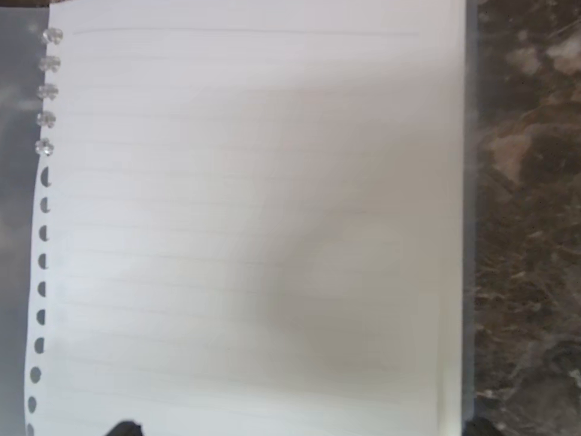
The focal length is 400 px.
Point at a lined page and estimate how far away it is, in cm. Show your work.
Location: (250, 185)
Opposite edges: (35, 275), (460, 278)
Size in the image = √((460 - 35)² + (278 - 275)²) = 425 px
Actual size ≈ 15.8 cm
Depth = focal length · actual size / size in the image = 400 · 15.8 / 425 = 14.9 cm
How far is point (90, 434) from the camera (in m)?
0.151
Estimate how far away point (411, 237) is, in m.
0.135
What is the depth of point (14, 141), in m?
0.163
